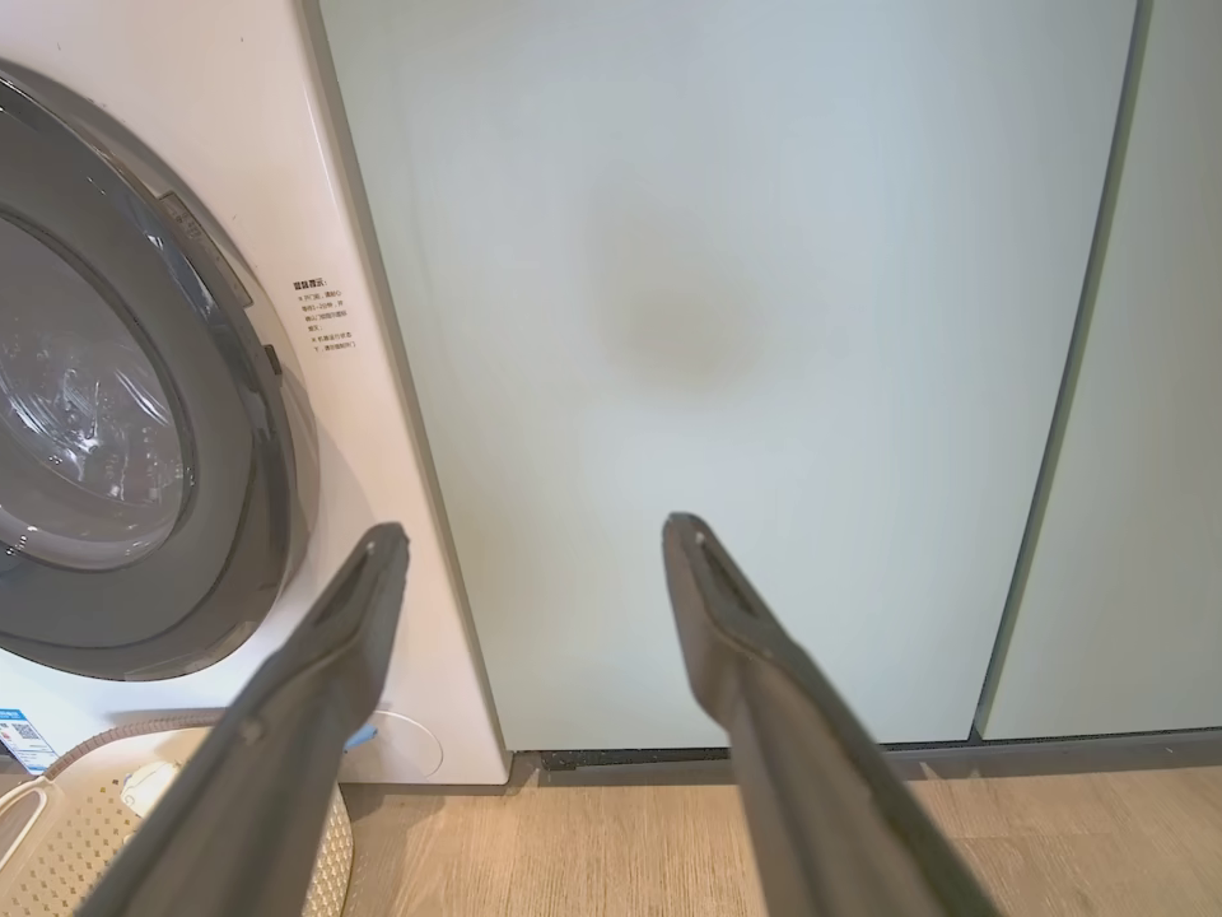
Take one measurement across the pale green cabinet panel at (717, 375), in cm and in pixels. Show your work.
Actual span ≈ 41.2 cm
Edge pixels: (413, 375), (1062, 375)
Span in pixels = 1062 − 413 = 649 px
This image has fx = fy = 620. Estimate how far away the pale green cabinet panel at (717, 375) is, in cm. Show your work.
Depth = focal length × actual span ÷ span in pixels = 620 × 41.2 ÷ 649 = 39.4 cm
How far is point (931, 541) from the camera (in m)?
0.441
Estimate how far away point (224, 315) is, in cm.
36.6
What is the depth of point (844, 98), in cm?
31.9
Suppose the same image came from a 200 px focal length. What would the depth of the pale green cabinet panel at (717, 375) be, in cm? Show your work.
Depth = focal length × actual span ÷ span in pixels = 200 × 41.2 ÷ 649 = 12.7 cm
